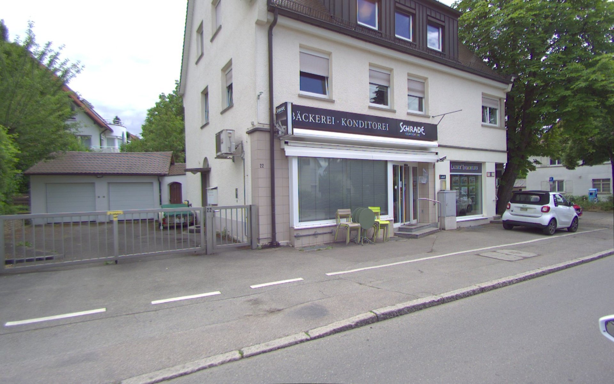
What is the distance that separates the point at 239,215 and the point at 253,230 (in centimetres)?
57

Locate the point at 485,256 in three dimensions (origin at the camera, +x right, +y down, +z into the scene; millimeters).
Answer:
(4090, 1392, 7305)

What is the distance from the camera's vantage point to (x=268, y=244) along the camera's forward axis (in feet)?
28.3

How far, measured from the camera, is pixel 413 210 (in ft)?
41.8

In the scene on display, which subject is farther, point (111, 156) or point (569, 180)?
point (569, 180)

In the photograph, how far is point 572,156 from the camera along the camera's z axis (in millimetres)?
29946

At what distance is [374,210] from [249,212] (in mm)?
4123

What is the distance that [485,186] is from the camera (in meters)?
14.6

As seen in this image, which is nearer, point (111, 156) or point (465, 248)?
point (465, 248)

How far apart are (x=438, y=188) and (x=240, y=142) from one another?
26.0 ft

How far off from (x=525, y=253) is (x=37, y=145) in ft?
53.9

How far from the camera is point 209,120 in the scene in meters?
12.1

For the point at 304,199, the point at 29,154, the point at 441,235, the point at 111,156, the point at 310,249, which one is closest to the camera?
the point at 310,249

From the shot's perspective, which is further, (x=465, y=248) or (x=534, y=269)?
(x=465, y=248)

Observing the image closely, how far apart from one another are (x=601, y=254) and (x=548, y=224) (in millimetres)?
5031

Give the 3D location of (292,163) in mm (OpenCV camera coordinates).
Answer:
(-468, -831, 8839)

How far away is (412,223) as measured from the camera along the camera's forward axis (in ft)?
36.5

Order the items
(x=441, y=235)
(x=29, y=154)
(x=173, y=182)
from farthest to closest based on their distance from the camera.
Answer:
(x=173, y=182) > (x=29, y=154) > (x=441, y=235)

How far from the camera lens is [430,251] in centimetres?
799

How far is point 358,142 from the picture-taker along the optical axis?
10.4 metres

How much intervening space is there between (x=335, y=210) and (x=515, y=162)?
14.0 metres

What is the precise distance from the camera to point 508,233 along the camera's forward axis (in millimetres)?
10926

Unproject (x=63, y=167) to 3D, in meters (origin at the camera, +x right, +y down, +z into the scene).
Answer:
(-12.59, -1.33, 16.15)
